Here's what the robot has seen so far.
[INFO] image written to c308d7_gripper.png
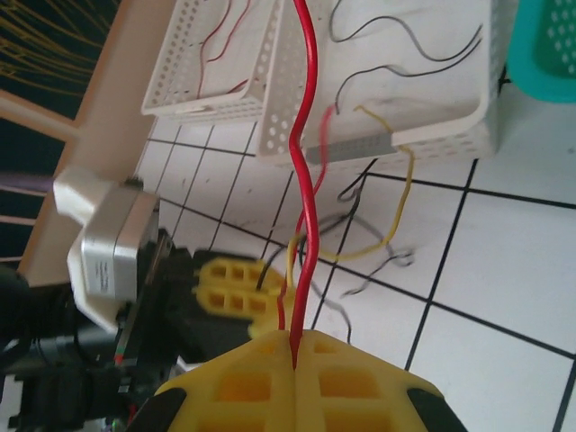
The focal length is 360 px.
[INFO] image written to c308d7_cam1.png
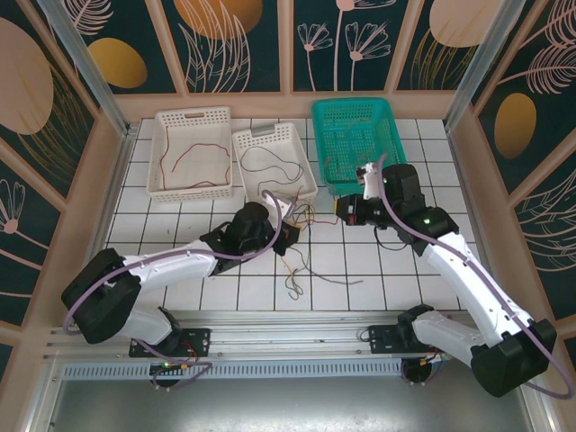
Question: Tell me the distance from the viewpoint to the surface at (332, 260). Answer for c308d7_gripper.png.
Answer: roughly 0.365 m

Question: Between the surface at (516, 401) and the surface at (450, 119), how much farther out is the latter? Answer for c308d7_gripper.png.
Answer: roughly 0.078 m

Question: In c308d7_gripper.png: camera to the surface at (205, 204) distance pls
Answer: roughly 0.527 m

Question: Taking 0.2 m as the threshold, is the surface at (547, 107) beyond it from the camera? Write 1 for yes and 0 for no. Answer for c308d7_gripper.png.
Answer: 1

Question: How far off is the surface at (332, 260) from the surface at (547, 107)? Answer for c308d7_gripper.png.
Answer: roughly 0.224 m

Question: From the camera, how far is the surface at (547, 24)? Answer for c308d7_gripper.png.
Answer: roughly 0.205 m

